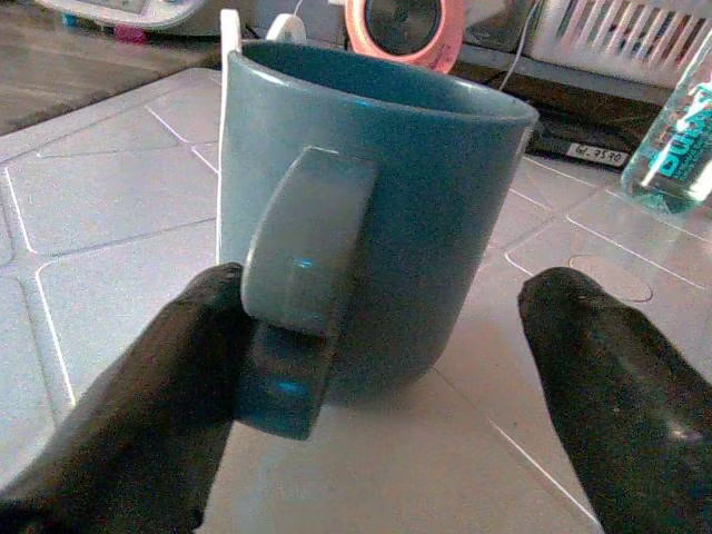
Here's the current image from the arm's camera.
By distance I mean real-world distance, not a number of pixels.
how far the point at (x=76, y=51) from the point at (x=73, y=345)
About 44.8 cm.
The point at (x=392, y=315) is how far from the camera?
About 10.6 cm.
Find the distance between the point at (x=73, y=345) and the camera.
About 13.7 cm.
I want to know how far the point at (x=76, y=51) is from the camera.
About 45.8 cm.
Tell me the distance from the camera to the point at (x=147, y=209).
About 21.9 cm.
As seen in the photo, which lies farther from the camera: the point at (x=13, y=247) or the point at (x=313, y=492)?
The point at (x=13, y=247).
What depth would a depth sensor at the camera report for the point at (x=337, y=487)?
About 11.2 cm.
